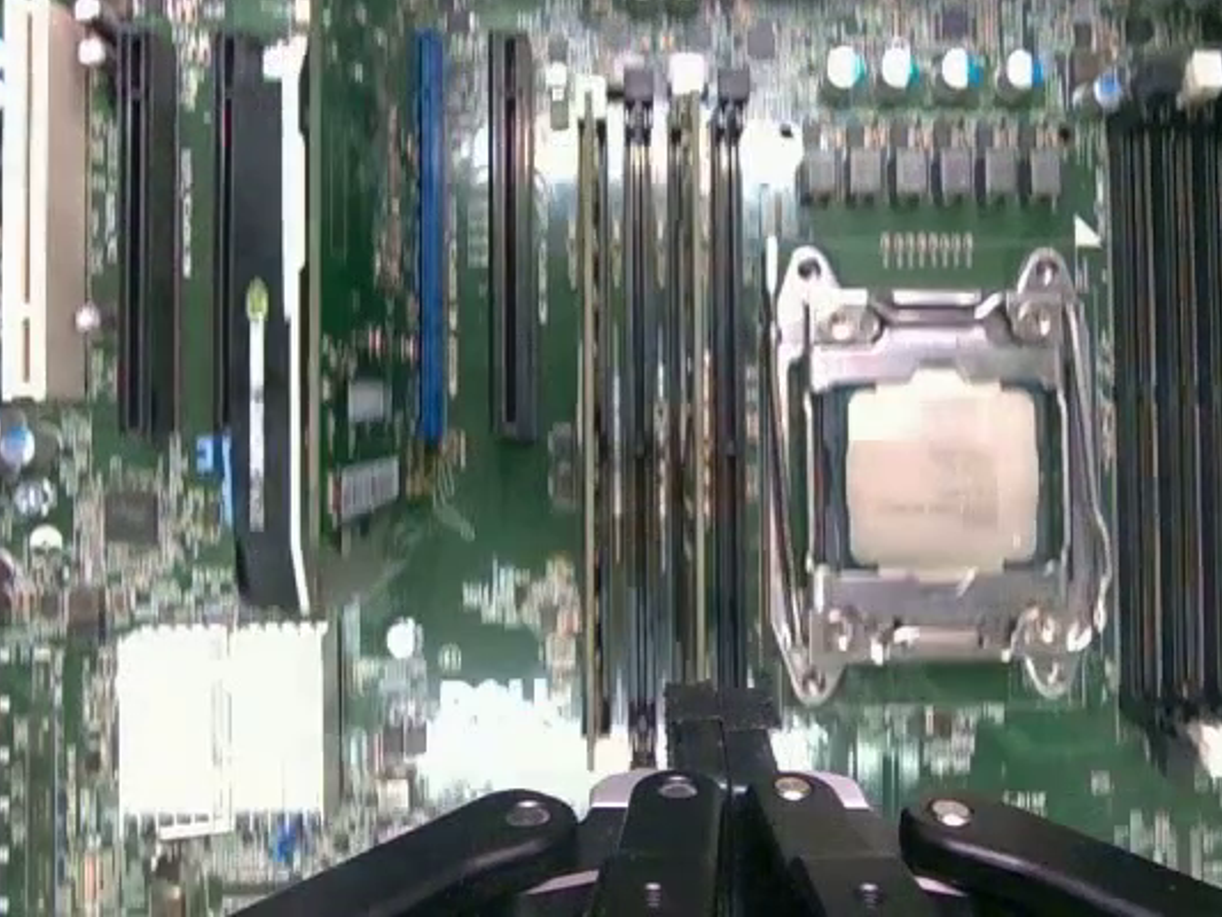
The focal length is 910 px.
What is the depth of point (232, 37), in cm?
20.1
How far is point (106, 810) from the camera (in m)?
0.202
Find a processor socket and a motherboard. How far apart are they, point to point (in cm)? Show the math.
Processor socket: at (934, 533), depth ≈ 20.2 cm
Motherboard: at (528, 280), depth ≈ 20.6 cm
Gap in the image plane ≈ 10.7 cm
Depth gap = 20.6 − 20.2 = 0.4 cm
Distance = √(gap in the image plane² + depth gap²) = √(10.7² + 0.4²) = 10.7 cm
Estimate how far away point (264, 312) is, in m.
0.137
